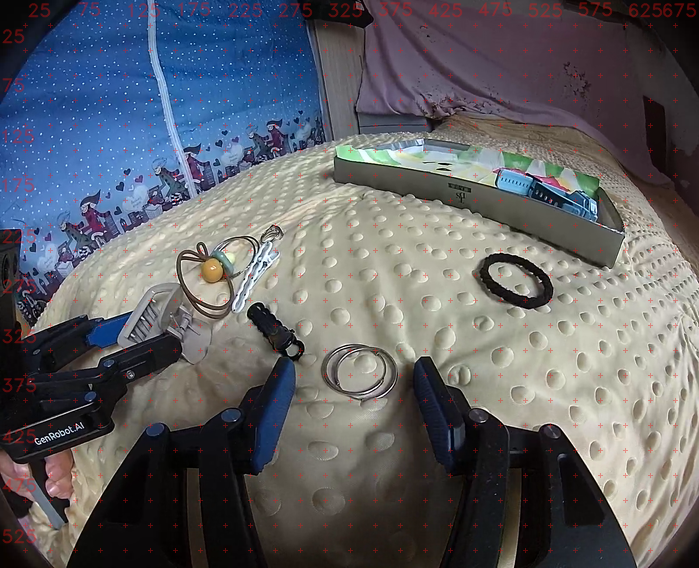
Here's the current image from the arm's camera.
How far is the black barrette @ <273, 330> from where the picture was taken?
14.6cm.

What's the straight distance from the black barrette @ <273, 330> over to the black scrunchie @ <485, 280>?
12.8cm.

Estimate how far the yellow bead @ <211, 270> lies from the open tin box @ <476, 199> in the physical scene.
23.6cm.

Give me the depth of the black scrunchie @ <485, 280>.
14.8cm.

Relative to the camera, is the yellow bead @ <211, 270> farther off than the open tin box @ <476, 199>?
No.

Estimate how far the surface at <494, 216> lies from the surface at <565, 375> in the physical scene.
17.0cm.

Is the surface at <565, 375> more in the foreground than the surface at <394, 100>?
Yes.

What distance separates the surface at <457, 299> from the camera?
13.9cm.

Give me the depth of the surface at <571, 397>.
8.3cm.

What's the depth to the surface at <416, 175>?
24.8cm.

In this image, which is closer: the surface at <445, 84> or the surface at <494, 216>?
The surface at <494, 216>.

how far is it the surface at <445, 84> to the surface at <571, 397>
156.1cm.

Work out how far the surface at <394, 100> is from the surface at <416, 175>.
127.3cm.

